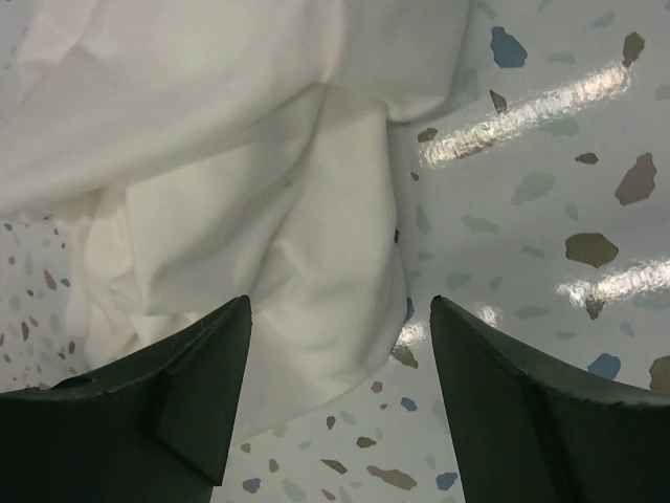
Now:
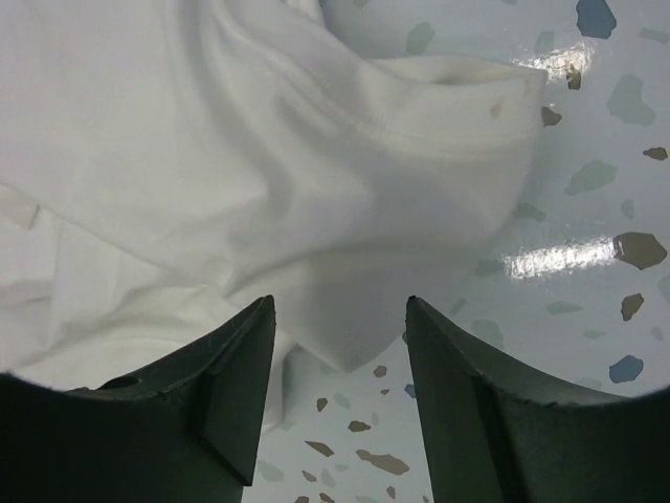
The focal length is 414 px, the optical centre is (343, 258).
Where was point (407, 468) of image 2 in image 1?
[415, 483]
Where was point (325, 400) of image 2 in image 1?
[333, 418]
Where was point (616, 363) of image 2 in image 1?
[592, 362]
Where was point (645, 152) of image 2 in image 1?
[577, 158]
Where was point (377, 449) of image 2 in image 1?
[384, 464]
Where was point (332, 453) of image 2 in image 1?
[346, 470]
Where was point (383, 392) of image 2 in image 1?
[382, 407]
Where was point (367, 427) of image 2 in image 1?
[373, 442]
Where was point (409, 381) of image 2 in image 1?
[405, 394]
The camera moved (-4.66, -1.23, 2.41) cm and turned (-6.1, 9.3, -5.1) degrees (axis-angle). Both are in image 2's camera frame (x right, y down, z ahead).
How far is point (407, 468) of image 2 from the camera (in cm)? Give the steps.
Same point in image 1: (415, 483)
Lens distortion: small
With the camera's turn undone = (415, 483) rotated by (6.1, -9.3, 5.1) degrees = (328, 429)
Shift in x = 328 − 407 = -79 px
Pixels from centre = 328 − 343 = -15 px
Depth = (focal length × move right − pixels from centre × move ahead) ÷ shift = (414 × (-4.66) − (-15) × 2.41) ÷ (-79) = (-1929.24 − (-36.15)) ÷ (-79) = -1893.09 ÷ (-79) = 24.0 cm
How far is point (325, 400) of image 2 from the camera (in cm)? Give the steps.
Same point in image 1: (333, 418)
Lens distortion: small
With the camera's turn undone = (333, 418) rotated by (6.1, -9.3, 5.1) degrees = (254, 367)
Shift in x = 254 − 325 = -71 px
Pixels from centre = 254 − 343 = -89 px
Depth = (focal length × move right − pixels from centre × move ahead) ÷ shift = (414 × (-4.66) − (-89) × 2.41) ÷ (-71) = (-1929.24 − (-214.49)) ÷ (-71) = -1714.75 ÷ (-71) = 24.2 cm
